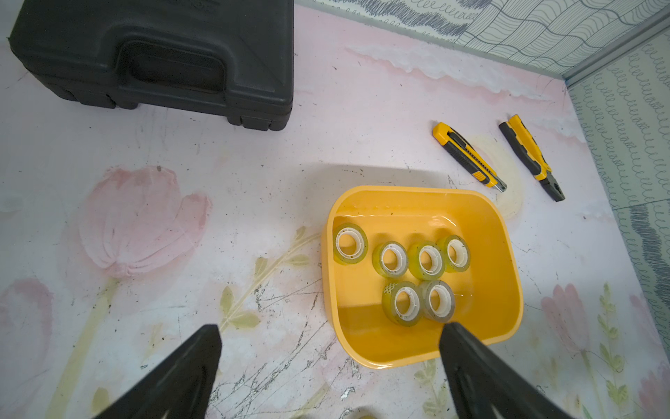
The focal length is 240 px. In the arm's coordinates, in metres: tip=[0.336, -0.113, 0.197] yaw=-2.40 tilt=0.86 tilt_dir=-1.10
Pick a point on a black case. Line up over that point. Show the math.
Black case: at (201, 56)
Where the gripper would land: (282, 311)
Offset right in the image ~ -0.106 m
Offset up in the image ~ 0.231 m
Image right, in the arm's axes = (cos(yaw), sin(yaw)) = (cos(-2.40), sin(-2.40)) = (-0.737, -0.675)
Image up, in the arm's axes = (-sin(yaw), cos(yaw)) = (0.675, -0.737)
Move = offset right * image right + offset up * image up = -0.106 * (-0.737, -0.675) + 0.231 * (0.675, -0.737) = (0.234, -0.099) m
Goal = tip + move = (0.336, -0.113) + (0.234, -0.099) = (0.570, -0.212) m
Distance to move = sqrt(0.234**2 + (-0.099)**2) = 0.254 m
Lined up before the move (within 0.02 m)? 0.254 >= 0.02, so no
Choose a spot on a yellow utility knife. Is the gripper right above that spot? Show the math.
Yellow utility knife: at (450, 138)
Where the gripper would land: (282, 311)
Offset right in the image ~ 0.250 m
Offset up in the image ~ 0.239 m
Image right, in the arm's axes = (cos(yaw), sin(yaw)) = (cos(-2.40), sin(-2.40)) = (-0.737, -0.675)
Image up, in the arm's axes = (-sin(yaw), cos(yaw)) = (0.675, -0.737)
Move = offset right * image right + offset up * image up = 0.250 * (-0.737, -0.675) + 0.239 * (0.675, -0.737) = (-0.023, -0.345) m
Goal = tip + move = (0.336, -0.113) + (-0.023, -0.345) = (0.313, -0.458) m
Distance to move = sqrt((-0.023)**2 + (-0.345)**2) = 0.346 m
Lined up (within 0.02 m)? 0.346 >= 0.02, so no
